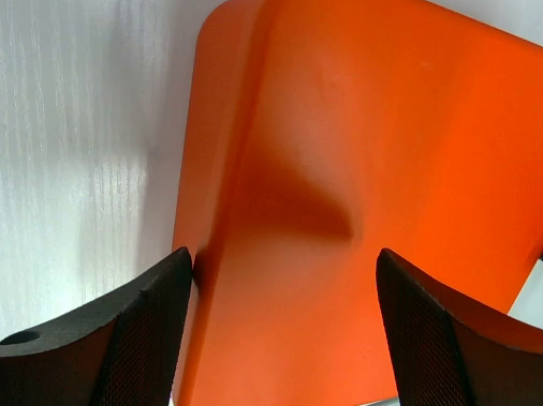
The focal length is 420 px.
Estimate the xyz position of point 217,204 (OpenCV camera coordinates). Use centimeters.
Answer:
(-1.7, 0.0, 13.5)

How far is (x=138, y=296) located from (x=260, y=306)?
6.4 cm

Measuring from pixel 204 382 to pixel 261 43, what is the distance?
0.126 metres

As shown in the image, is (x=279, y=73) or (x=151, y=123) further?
(x=151, y=123)

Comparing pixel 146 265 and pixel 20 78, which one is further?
pixel 146 265

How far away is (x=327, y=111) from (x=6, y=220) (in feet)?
0.428

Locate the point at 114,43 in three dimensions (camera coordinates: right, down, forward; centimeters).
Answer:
(-5.6, -5.7, 15.4)

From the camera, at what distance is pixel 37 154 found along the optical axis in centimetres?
16.1

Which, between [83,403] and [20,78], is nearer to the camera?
[83,403]

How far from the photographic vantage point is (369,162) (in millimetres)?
151

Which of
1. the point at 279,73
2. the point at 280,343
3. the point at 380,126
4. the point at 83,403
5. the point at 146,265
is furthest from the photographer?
the point at 146,265

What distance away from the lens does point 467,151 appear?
0.165 m

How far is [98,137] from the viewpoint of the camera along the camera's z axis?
0.167m

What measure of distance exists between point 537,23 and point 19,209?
0.912ft

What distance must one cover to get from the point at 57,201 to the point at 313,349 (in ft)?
0.399

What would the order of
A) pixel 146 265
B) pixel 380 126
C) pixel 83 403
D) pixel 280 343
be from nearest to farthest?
pixel 83 403 < pixel 380 126 < pixel 280 343 < pixel 146 265

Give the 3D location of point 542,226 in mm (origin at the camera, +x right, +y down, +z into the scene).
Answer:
(138, 12, 205)

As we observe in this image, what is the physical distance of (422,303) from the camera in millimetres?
95

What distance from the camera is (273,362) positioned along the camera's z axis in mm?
172

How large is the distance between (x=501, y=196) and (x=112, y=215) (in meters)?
0.172

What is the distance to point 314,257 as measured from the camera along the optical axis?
6.15 inches

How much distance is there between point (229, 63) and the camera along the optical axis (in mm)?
136

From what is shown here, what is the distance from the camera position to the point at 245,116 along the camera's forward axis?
0.125 m
